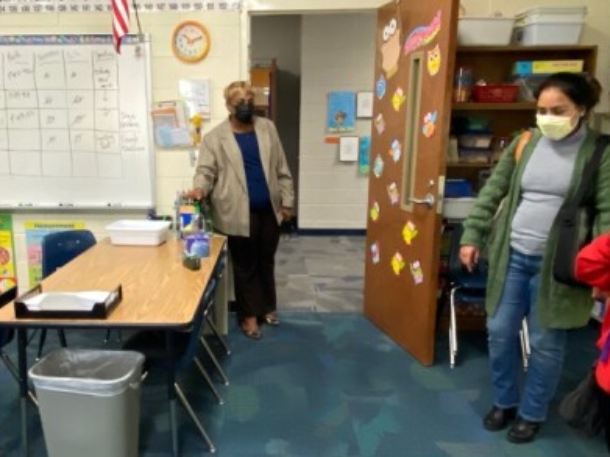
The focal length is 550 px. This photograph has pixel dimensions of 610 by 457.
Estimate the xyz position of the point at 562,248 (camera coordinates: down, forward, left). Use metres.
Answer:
(0.09, 2.33, -1.01)

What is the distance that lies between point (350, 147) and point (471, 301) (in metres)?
3.14

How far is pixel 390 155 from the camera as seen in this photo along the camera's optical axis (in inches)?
144

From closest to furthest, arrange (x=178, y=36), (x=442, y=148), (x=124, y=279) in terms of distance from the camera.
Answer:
(x=124, y=279), (x=442, y=148), (x=178, y=36)

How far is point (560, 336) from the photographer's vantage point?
2527 millimetres

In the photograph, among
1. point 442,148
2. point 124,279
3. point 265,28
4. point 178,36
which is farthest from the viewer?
point 265,28

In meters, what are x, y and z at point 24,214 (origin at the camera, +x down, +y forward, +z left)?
(-0.10, 3.78, 2.06)

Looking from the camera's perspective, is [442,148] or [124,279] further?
[442,148]

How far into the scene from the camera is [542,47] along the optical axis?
11.5 ft

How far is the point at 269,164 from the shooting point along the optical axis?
3522 millimetres

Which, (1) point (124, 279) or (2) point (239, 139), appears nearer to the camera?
(1) point (124, 279)

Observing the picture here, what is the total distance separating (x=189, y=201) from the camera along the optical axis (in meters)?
3.37

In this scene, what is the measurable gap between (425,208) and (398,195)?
338mm

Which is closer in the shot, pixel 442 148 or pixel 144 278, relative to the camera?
pixel 144 278

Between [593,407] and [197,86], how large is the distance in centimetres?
287

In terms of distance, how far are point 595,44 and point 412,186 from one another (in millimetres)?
1473

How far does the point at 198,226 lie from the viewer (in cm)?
321

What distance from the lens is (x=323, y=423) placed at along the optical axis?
269 centimetres

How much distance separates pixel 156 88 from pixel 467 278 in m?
2.39

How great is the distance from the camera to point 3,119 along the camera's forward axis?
3613 millimetres

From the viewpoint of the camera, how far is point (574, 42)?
11.4 feet

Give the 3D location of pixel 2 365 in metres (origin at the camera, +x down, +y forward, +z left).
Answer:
(0.83, 3.10, 1.84)

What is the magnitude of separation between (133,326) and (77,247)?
1.40 m
